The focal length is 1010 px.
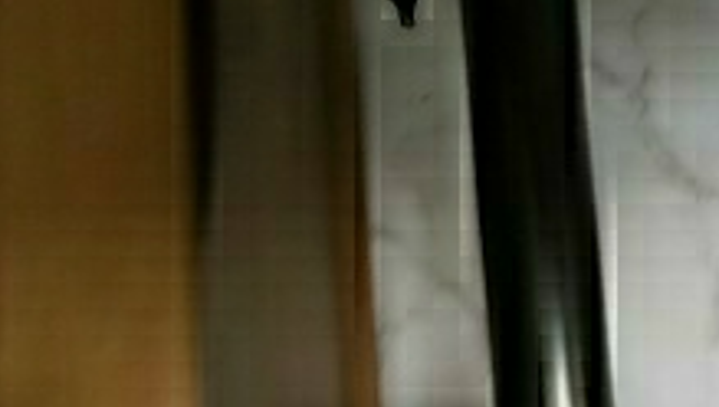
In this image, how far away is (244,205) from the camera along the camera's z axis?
6.61 inches

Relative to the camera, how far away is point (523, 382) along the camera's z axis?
169 millimetres

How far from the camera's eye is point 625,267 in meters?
0.246

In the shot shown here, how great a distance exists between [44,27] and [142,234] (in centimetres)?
3.2

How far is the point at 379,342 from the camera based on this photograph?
256 millimetres

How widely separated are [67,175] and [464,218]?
5.20 inches

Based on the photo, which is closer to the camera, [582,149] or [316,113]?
[582,149]

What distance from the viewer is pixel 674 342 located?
0.242 meters

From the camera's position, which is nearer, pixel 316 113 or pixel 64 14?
pixel 64 14

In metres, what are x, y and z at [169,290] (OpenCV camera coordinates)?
(-0.025, 0.012, 0.138)

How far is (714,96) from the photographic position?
24.6 centimetres

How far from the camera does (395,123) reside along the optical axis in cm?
26.3

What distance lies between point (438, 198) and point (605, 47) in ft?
0.189

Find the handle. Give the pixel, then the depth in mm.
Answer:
(540, 244), 171 mm

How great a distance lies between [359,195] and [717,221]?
9.0 cm

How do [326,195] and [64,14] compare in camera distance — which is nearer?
[64,14]

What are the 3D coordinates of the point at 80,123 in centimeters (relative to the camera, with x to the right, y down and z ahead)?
(-3.8, -1.1, 14.3)

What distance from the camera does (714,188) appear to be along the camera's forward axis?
9.60 inches
